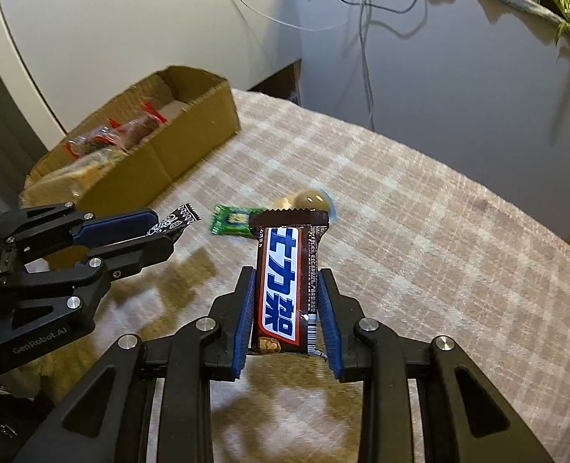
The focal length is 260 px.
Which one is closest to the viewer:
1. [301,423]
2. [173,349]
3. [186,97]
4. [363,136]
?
[173,349]

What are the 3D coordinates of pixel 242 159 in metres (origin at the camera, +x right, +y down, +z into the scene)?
(-0.041, -0.070, 0.244)

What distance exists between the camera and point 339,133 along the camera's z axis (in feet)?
0.81

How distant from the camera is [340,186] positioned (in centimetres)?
21.3

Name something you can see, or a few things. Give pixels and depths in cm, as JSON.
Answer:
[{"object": "chocolate bar", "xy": [284, 281], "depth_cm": 11.2}]

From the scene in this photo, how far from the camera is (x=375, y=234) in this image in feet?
0.61

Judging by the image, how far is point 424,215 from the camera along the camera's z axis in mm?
187

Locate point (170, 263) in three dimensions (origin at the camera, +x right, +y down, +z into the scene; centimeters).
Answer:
(-9.3, 2.7, 19.4)

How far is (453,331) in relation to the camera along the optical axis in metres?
0.14

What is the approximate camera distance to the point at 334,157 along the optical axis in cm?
23.1

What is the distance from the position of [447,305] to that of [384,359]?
121 millimetres

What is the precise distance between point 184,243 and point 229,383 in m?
0.12

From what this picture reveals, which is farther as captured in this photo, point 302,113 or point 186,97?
point 186,97

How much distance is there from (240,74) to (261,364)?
0.59 m

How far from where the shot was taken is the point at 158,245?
0.445 ft

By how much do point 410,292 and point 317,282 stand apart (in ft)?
0.29

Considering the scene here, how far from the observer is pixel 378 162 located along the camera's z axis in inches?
8.70

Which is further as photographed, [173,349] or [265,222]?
[265,222]
